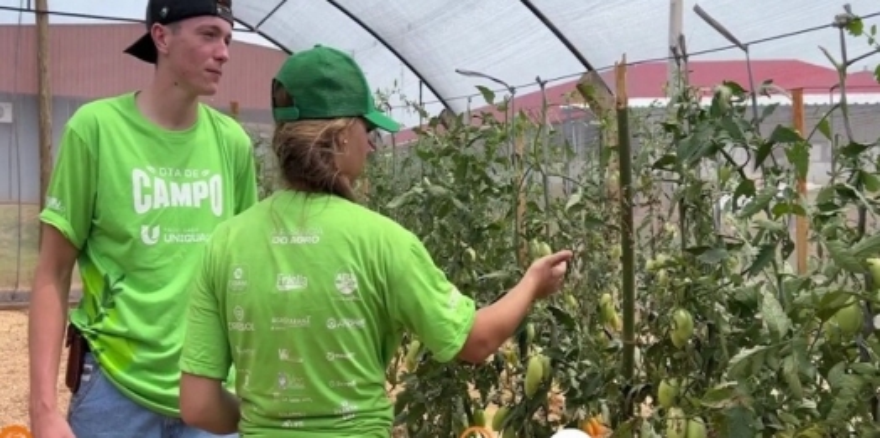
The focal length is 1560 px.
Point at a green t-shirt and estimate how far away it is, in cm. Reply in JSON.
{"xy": [145, 230], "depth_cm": 340.7}
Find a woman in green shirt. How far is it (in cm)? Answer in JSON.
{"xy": [324, 281], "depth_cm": 300.2}
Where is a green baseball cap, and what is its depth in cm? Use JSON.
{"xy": [328, 89], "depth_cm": 308.4}
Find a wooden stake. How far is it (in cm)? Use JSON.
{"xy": [625, 213], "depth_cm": 394.2}
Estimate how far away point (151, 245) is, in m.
3.415
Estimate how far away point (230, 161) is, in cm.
362.2
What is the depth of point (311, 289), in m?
3.001
